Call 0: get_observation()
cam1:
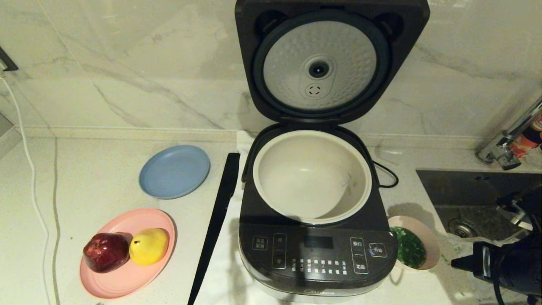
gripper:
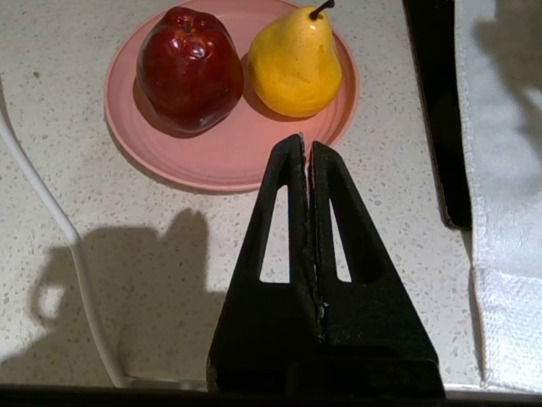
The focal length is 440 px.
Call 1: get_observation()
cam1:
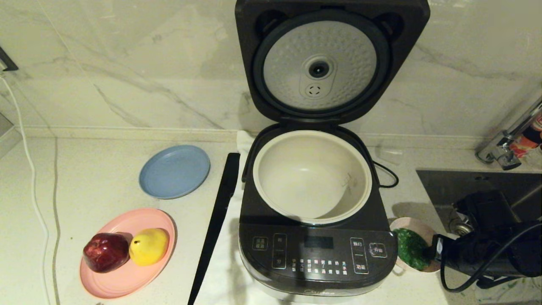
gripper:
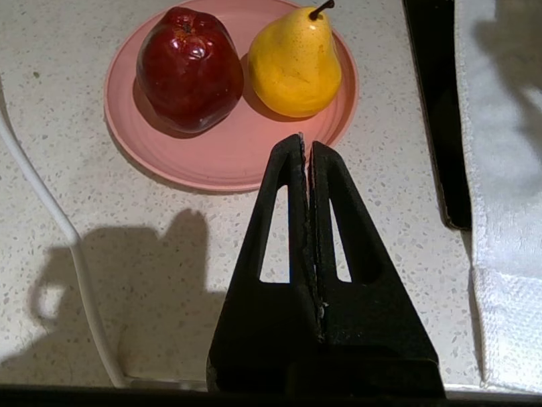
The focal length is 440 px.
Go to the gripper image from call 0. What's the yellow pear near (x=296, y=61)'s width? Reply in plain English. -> The estimated width of the yellow pear near (x=296, y=61) is 0.063 m.
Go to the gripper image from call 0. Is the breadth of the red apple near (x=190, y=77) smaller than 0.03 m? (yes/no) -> No
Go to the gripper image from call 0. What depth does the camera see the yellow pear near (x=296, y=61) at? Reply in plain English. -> The yellow pear near (x=296, y=61) is at a depth of 0.286 m.
